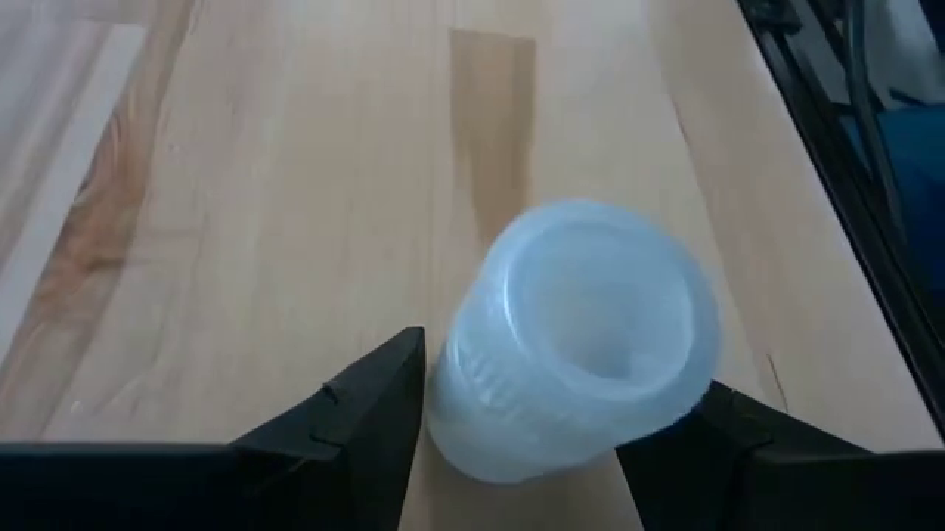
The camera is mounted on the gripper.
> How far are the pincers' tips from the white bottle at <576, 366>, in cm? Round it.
5
